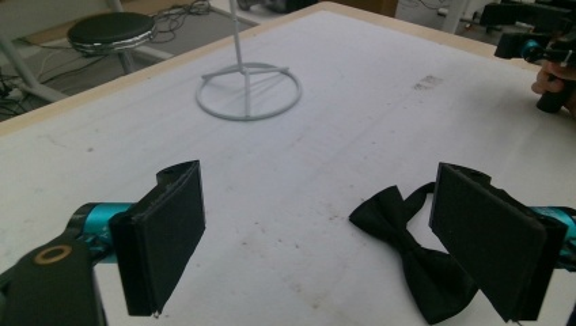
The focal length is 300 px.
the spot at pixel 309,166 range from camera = 11.5 inches
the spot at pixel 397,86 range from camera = 15.7 inches
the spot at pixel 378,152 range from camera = 12.1 inches
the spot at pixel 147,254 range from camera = 2.6 inches
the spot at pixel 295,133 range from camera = 12.9 inches
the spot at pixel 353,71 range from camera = 16.9 inches
